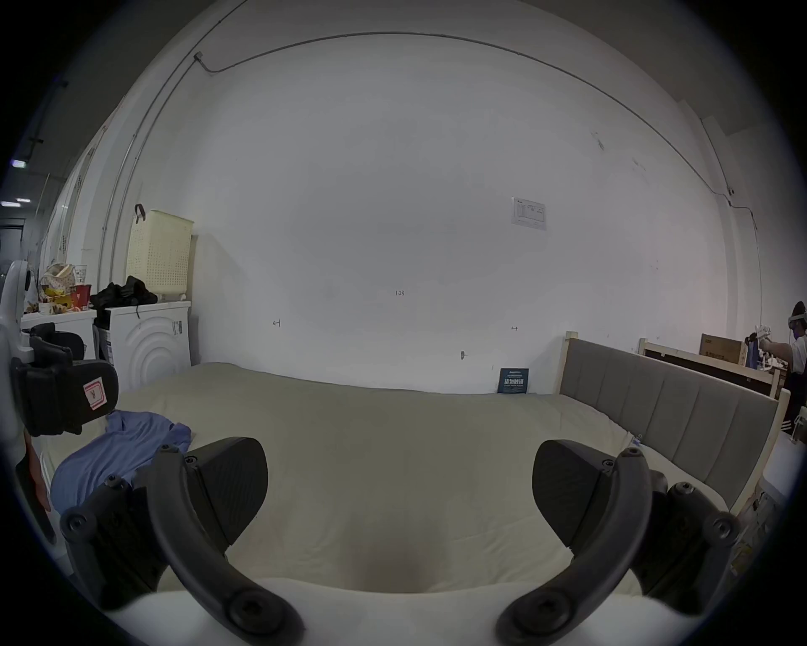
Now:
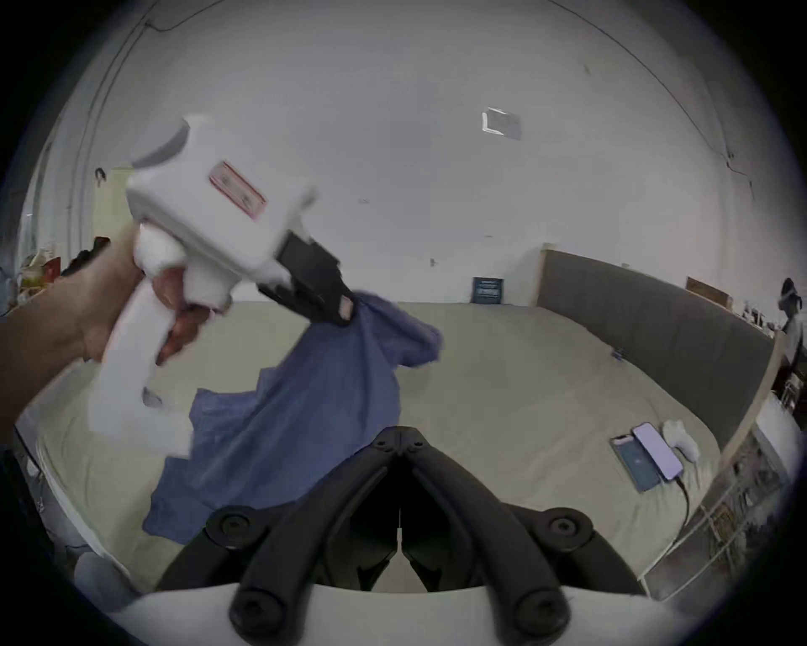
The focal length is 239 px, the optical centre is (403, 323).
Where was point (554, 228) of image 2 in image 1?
[576, 314]
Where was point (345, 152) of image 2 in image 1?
[384, 243]
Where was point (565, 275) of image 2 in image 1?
[586, 363]
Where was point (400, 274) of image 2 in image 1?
[431, 365]
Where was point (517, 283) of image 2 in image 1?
[542, 372]
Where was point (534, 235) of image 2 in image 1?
[557, 324]
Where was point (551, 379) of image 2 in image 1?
hidden
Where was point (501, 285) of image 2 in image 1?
[526, 375]
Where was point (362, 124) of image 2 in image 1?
[401, 214]
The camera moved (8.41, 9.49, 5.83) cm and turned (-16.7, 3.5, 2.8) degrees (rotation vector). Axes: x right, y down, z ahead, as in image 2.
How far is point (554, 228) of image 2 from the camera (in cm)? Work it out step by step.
In image 1: (576, 314)
Lens distortion: too large to triangulate
Depth: about 110.2 cm
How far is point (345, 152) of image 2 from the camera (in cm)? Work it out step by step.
In image 1: (384, 243)
Lens distortion: too large to triangulate
Depth: about 90.9 cm
